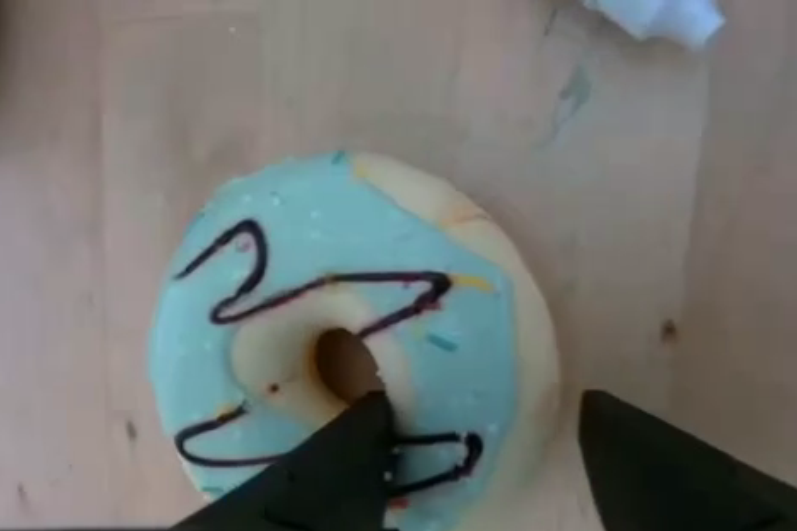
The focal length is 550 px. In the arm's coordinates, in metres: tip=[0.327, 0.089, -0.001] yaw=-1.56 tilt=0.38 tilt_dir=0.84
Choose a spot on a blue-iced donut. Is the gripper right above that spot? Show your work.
Blue-iced donut: at (338, 241)
Going straight down, the gripper lands at: (483, 409)
Error right in the image: about -0.022 m
Error up in the image: about 0.032 m
Image right, in the arm's axes = (cos(yaw), sin(yaw)) = (cos(-1.56), sin(-1.56)) = (0.011, -1.000)
Image up, in the arm's axes = (-sin(yaw), cos(yaw)) = (1.000, 0.011)
Move = error right * image right + error up * image up = -0.022 * (0.011, -1.000) + 0.032 * (1.000, 0.011) = (0.032, 0.022) m
Target = tip + move = (0.327, 0.089) + (0.032, 0.022) = (0.359, 0.111) m
Distance to move = sqrt(0.032^2 + 0.022^2) = 0.039 m
Lined up (within 0.02 m)? 0.039 >= 0.02, so no
